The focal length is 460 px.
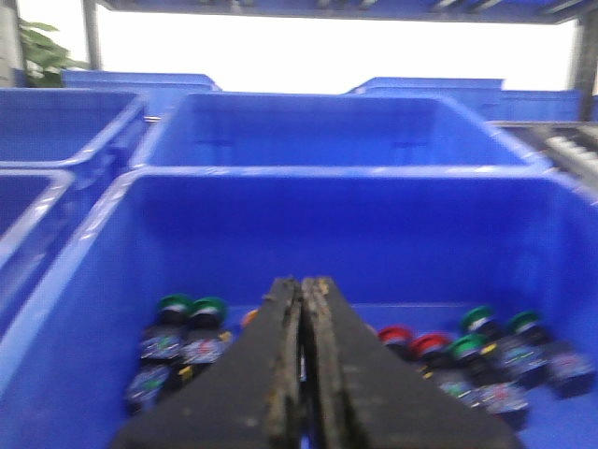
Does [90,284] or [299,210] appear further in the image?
[299,210]

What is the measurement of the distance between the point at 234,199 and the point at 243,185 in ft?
0.054

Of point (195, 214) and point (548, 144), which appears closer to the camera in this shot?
point (195, 214)

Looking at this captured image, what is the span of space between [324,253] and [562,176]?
9.57 inches

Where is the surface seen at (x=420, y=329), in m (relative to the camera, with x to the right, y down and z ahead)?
(0.124, 0.127, 0.475)

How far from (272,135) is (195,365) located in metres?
0.406

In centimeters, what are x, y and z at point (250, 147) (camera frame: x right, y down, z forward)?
(-7.6, -9.1, 71.9)

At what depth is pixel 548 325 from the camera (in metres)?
0.461

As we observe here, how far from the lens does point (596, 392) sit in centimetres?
40.9

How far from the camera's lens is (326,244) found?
0.463m

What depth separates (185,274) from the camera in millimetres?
465

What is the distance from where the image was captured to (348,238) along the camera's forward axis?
0.462 m

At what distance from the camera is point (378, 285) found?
490mm

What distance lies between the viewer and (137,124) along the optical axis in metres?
0.623

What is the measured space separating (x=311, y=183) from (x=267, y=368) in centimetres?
36.2

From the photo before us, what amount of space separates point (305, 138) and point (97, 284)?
1.470 feet

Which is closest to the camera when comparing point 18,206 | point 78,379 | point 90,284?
point 78,379

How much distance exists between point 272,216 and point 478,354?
0.223 meters

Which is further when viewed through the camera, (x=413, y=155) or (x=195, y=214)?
(x=413, y=155)

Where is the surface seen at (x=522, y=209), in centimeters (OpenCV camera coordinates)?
(22.3, 0.3, 46.5)

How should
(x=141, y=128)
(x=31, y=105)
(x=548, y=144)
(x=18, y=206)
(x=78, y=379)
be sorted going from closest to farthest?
(x=78, y=379)
(x=18, y=206)
(x=141, y=128)
(x=31, y=105)
(x=548, y=144)

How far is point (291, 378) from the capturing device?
7.8cm

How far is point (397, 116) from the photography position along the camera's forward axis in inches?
28.10
